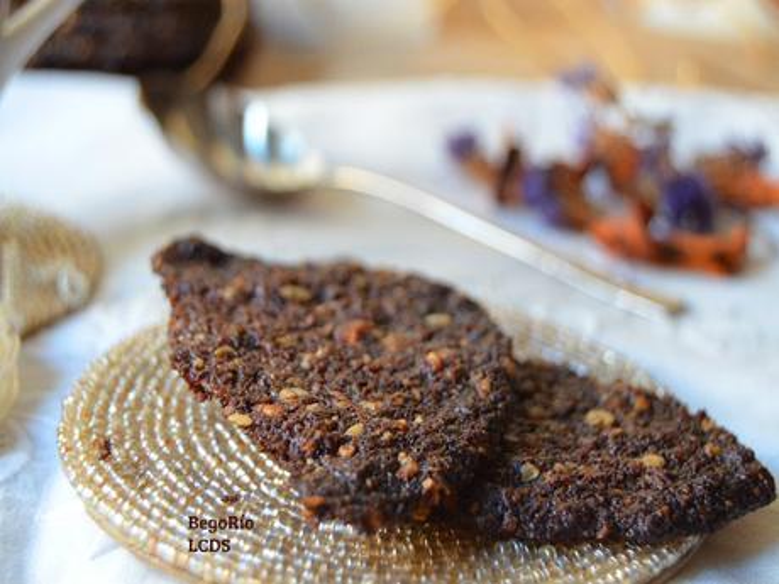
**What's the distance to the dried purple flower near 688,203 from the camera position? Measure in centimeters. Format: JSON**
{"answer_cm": 37.3}

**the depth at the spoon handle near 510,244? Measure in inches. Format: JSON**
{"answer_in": 14.6}

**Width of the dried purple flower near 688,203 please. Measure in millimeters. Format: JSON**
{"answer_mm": 14}

